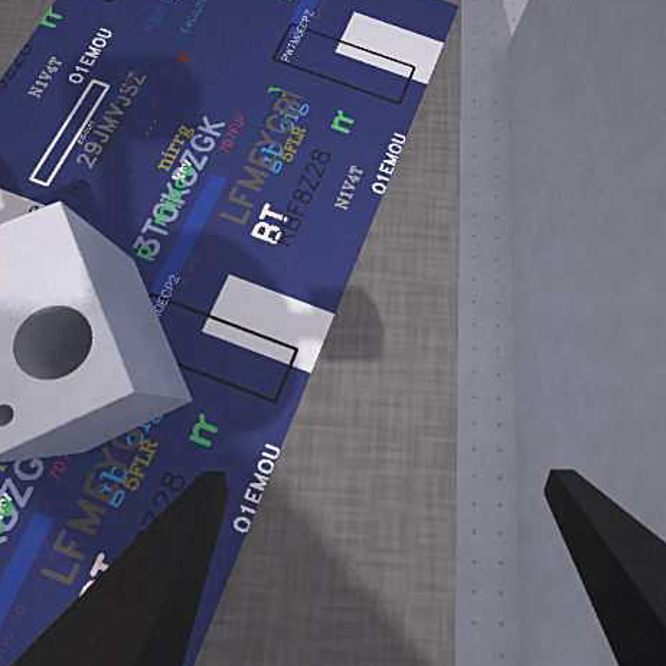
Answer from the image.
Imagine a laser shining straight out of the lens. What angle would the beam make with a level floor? ~77 degrees
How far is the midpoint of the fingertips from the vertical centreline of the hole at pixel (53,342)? ~0.128 m
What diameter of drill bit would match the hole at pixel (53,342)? ~0.028 m
